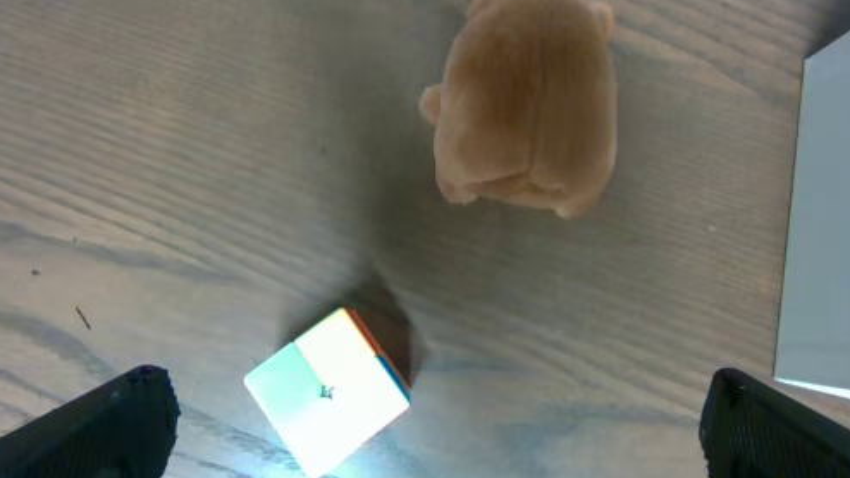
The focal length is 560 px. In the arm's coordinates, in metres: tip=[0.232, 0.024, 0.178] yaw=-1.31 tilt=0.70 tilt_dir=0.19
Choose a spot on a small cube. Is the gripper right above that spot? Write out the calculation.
Small cube: pixel (327, 394)
Going straight down, the gripper lands at: (405, 357)
Error right in the image ≈ -0.032 m
Error up in the image ≈ -0.013 m
Image right, in the arm's axes = (cos(yaw), sin(yaw)) = (cos(-1.31), sin(-1.31)) = (0.258, -0.966)
Image up, in the arm's axes = (-sin(yaw), cos(yaw)) = (0.966, 0.258)
Move = error right × image right + error up × image up = -0.032 × (0.258, -0.966) + (-0.013) × (0.966, 0.258) = (-0.021, 0.028) m
Target = tip + move = (0.232, 0.024) + (-0.021, 0.028) = (0.211, 0.052) m
Distance to move = √((-0.021)² + 0.028²) = 0.035 m
Lined up (within 0.02 m)? 0.035 ≥ 0.02, so no
